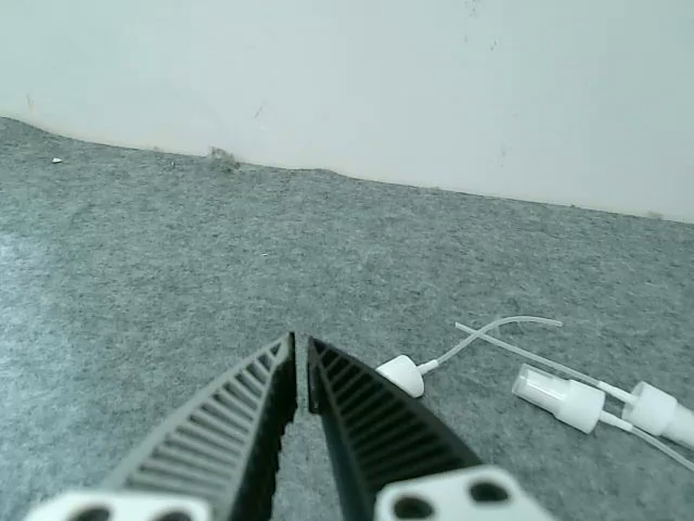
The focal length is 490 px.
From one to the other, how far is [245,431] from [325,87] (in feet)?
1.48

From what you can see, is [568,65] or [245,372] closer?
[245,372]

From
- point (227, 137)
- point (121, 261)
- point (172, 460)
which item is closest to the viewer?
point (172, 460)

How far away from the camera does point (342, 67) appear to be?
1.571ft

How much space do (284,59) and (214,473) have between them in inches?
18.20

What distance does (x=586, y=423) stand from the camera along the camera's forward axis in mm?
286

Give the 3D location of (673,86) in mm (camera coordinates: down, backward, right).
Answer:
(-149, -431, 295)

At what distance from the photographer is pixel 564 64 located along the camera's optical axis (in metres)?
0.44

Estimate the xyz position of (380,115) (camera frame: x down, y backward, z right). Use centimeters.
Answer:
(-14.5, -50.7, 4.4)

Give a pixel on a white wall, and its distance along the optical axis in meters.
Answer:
[347,76], 0.483 meters

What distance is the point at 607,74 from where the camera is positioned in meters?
0.44

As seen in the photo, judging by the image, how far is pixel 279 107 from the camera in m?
0.52

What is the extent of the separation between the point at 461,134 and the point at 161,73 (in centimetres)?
31.7

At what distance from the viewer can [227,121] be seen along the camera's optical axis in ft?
1.77

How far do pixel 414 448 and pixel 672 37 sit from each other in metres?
0.46

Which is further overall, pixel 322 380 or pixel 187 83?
pixel 187 83

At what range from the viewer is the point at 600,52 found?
1.406ft

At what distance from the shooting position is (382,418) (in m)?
0.10
